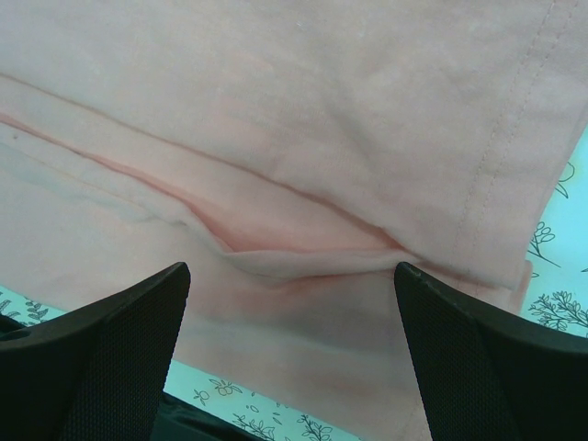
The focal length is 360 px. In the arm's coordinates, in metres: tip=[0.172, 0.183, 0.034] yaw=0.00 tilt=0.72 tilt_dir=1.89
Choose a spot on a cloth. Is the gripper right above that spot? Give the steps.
Cloth: at (290, 149)
Going straight down, the gripper lands at: (305, 255)
Error right in the picture ≈ -0.006 m
Error up in the picture ≈ 0.049 m
Picture right, in the arm's axes = (cos(yaw), sin(yaw)) = (cos(0.00), sin(0.00)) = (1.000, 0.000)
Picture up, in the arm's axes = (-sin(yaw), cos(yaw)) = (0.000, 1.000)
Move = error right · picture right + error up · picture up = -0.006 · (1.000, 0.000) + 0.049 · (0.000, 1.000) = (-0.006, 0.049) m
New position = tip + move = (0.172, 0.183) + (-0.006, 0.049) = (0.166, 0.232) m
Length of the move = √((-0.006)² + 0.049²) = 0.049 m
Lined up (within 0.02 m)? 0.049 ≥ 0.02, so no
